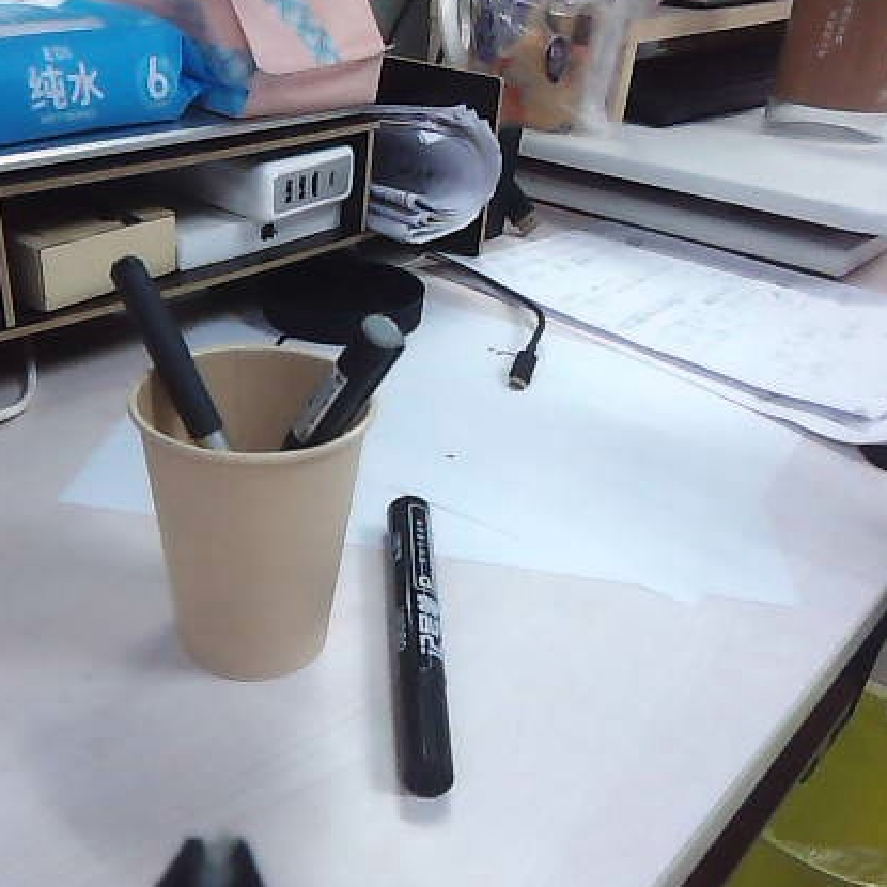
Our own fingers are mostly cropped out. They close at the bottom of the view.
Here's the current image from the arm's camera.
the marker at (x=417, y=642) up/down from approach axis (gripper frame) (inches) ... down: 4.7
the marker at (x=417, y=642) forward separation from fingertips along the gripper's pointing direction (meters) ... 0.189
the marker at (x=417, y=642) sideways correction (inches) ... right: 1.6
